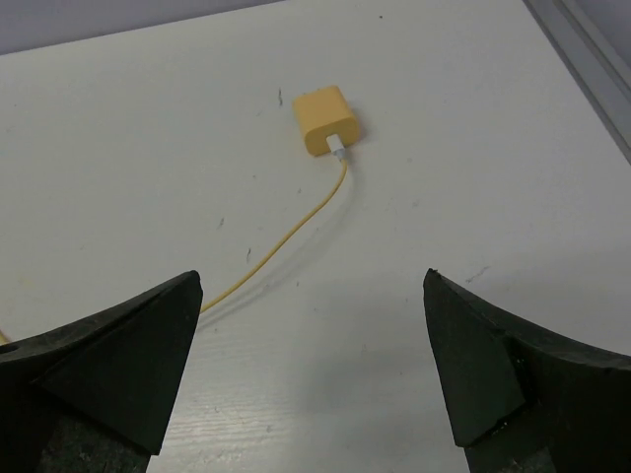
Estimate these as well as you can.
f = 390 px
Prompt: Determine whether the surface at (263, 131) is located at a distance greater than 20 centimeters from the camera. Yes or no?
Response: yes

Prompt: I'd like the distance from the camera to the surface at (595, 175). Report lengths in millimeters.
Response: 260 millimeters

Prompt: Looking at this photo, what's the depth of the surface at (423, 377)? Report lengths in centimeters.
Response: 21.1 centimeters

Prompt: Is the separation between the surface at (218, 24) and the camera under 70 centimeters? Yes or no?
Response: yes

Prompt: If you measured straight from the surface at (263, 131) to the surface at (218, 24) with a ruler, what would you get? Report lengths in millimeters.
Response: 184 millimeters

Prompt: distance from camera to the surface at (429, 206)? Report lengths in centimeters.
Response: 26.7 centimeters

